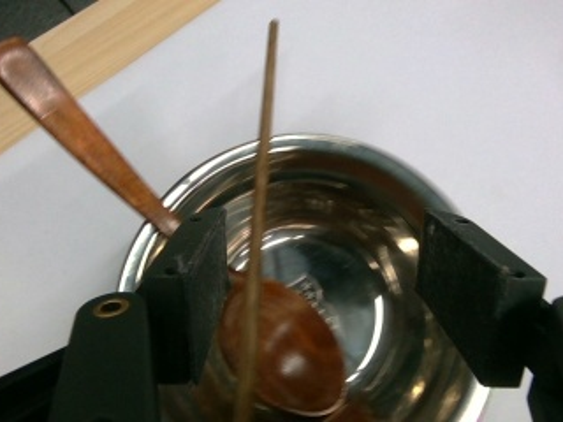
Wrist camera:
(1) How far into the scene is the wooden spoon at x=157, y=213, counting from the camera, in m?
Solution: 0.144m.
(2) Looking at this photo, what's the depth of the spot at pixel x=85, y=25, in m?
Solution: 0.291m.
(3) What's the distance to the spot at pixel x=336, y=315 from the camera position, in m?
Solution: 0.181m.
